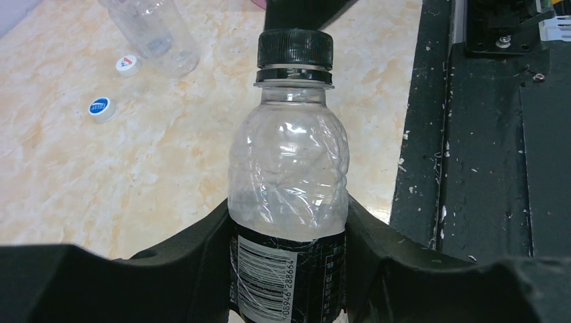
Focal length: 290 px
1. The white cap at 127,65 — how wide is it in reality?
about 31 mm
2. What distance separates the bottle at 288,195 from the black cap at 288,46?
about 52 mm
3. The white cap at 127,65 vs the black cap at 288,46, which is nearer the lens?
the black cap
